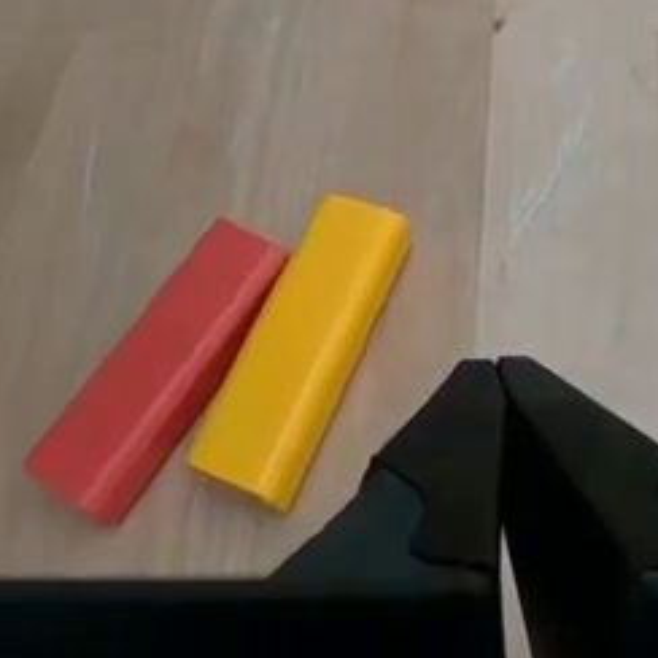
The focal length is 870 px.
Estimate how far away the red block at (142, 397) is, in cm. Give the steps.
Real span ≈ 7.5 cm
Edge pixels: (67, 498), (262, 237)
Span in pixels = √((262 − 67)² + (498 − 237)²) = 326 px
Depth = focal length × real span ÷ span in pixels = 870 × 7.5 ÷ 326 = 20.0 cm
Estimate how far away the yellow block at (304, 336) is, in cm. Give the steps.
Real span ≈ 7.3 cm
Edge pixels: (237, 485), (366, 202)
Span in pixels = √((366 − 237)² + (485 − 202)²) = 311 px
Depth = focal length × real span ÷ span in pixels = 870 × 7.3 ÷ 311 = 20.4 cm
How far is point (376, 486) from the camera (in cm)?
7.1
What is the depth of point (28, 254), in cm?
24.6
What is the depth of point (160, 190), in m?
0.25
